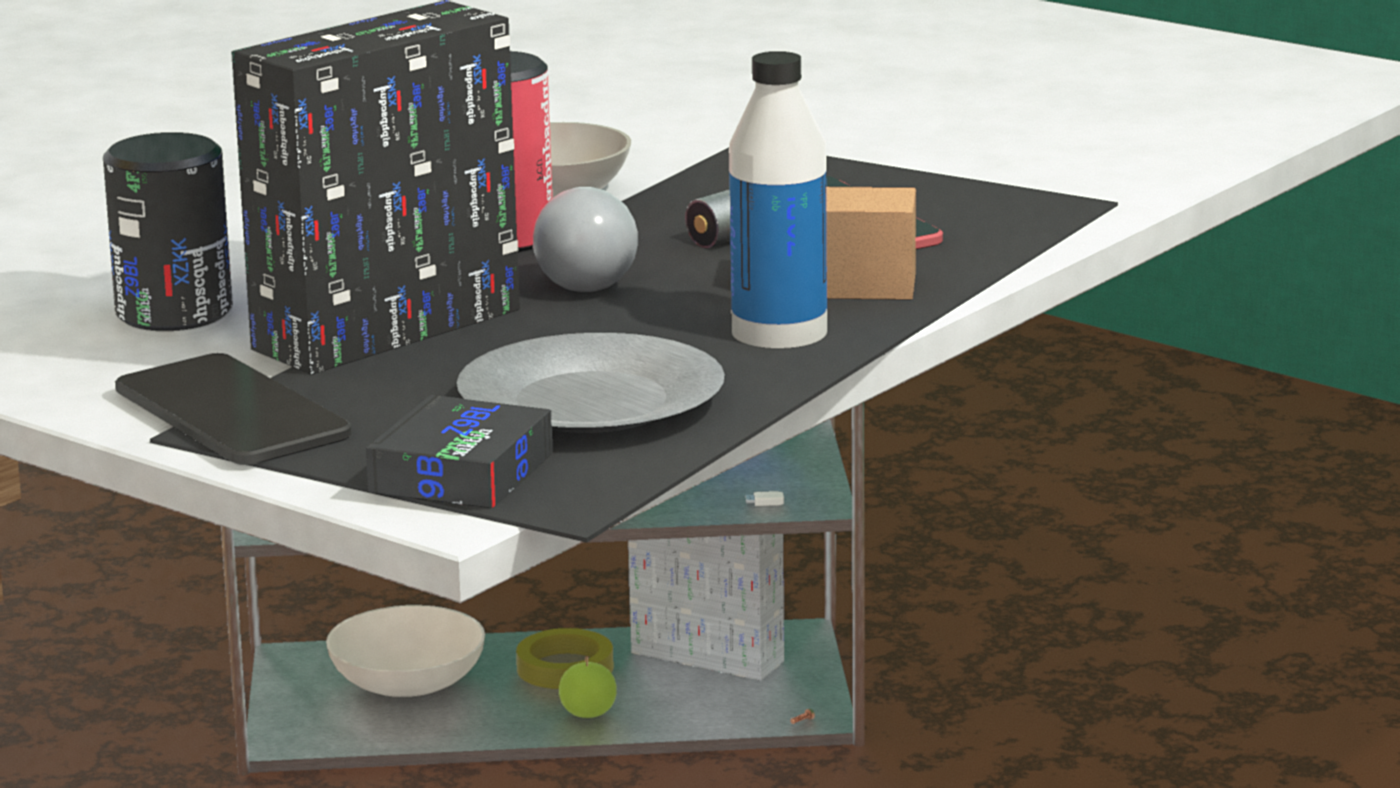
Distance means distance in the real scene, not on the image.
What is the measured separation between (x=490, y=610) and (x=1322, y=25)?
1.336 meters

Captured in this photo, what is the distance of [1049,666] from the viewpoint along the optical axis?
156.08 inches

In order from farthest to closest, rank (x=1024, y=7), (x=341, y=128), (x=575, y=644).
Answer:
(x=575, y=644) > (x=1024, y=7) > (x=341, y=128)

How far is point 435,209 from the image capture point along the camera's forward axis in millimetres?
2215

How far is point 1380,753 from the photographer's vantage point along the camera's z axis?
3.754 m

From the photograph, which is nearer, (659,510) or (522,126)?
(522,126)

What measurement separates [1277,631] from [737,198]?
198.6cm

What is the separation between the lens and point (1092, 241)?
2399 millimetres

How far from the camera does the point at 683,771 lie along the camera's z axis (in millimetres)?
3744

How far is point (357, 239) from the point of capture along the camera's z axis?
2.179 metres

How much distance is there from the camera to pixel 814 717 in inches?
150.66

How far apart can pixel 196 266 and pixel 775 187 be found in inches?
14.53

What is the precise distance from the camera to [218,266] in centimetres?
226.8

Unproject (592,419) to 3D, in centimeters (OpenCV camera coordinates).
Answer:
(-6.2, 1.5, 209.3)

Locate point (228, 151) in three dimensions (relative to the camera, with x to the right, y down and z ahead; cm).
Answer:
(-34.1, -17.5, 262.5)

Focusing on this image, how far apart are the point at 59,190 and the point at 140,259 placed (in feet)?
1.048

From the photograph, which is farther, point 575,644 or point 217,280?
point 575,644
